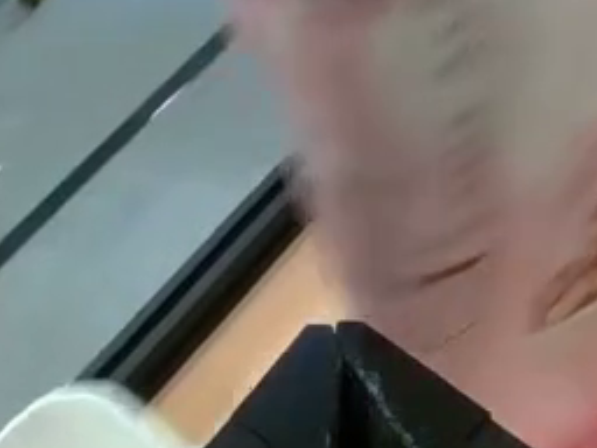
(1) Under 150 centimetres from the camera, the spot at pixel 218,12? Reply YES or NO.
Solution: NO
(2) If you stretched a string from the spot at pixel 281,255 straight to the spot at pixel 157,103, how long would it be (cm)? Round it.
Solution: ~155 centimetres
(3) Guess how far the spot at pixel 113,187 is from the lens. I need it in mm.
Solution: ~1662 millimetres
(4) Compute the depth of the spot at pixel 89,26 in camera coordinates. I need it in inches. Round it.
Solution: ~84 inches
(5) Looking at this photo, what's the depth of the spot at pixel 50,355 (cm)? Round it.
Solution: ~142 centimetres
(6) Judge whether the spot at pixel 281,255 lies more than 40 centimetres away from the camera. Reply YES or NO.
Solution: NO
